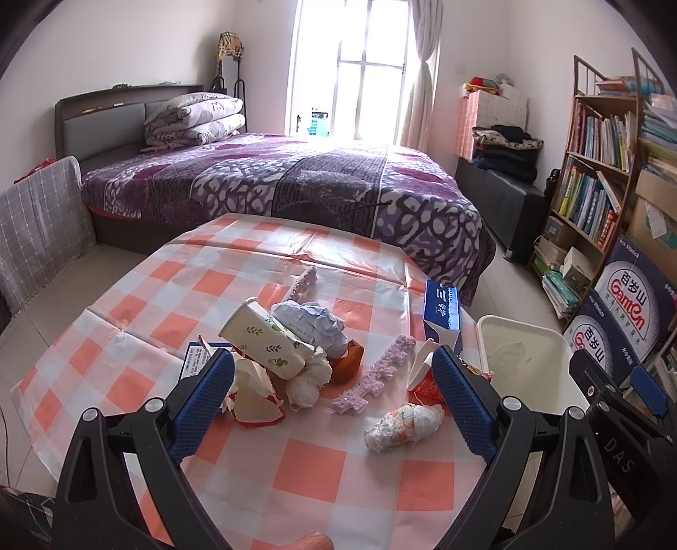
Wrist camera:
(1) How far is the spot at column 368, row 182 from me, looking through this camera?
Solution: about 62.6 centimetres
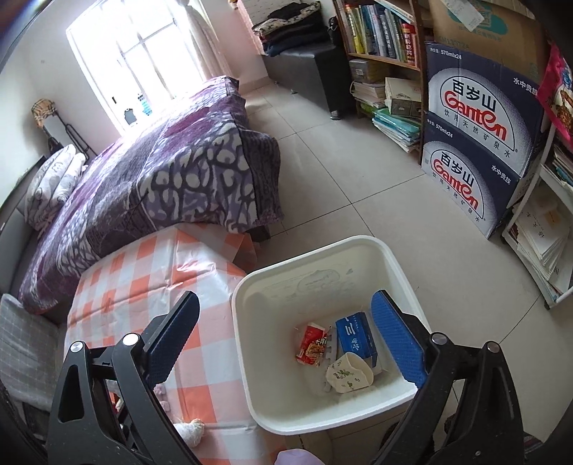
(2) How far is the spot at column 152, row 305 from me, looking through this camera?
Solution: about 31.7 centimetres
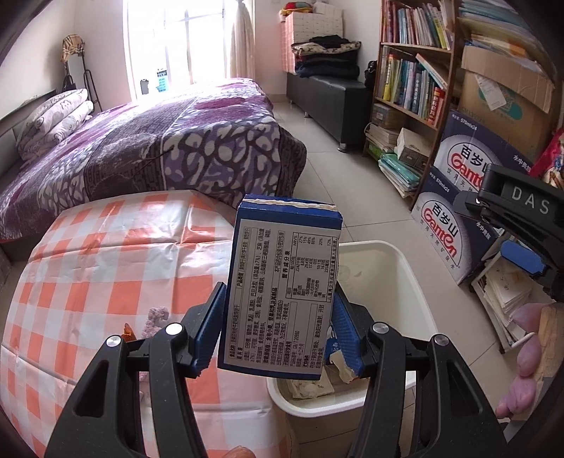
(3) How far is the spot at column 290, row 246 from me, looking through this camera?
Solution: about 10.5 centimetres
